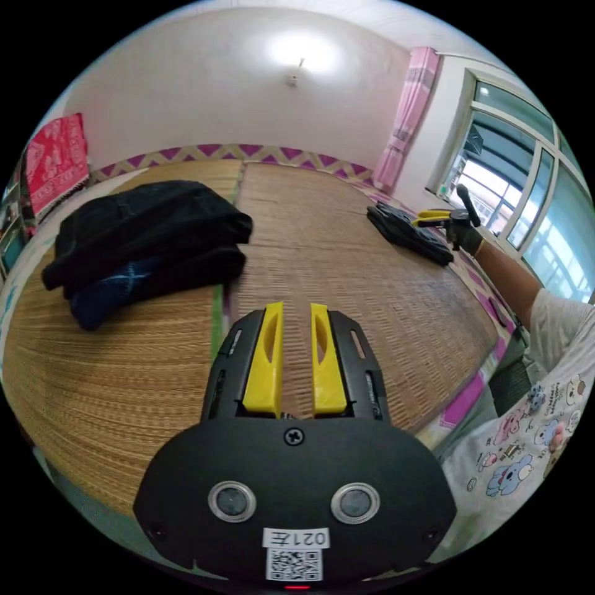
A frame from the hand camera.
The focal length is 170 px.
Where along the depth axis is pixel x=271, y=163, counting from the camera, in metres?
I'd say 1.653 metres.

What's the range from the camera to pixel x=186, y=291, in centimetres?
32.7 centimetres, roughly.

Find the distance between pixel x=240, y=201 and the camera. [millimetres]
About 706 millimetres from the camera.

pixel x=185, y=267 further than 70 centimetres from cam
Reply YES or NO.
NO.

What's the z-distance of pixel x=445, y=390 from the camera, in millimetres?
I'd say 305 millimetres.

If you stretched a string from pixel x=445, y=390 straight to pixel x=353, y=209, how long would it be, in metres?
It comes to 1.056 metres.

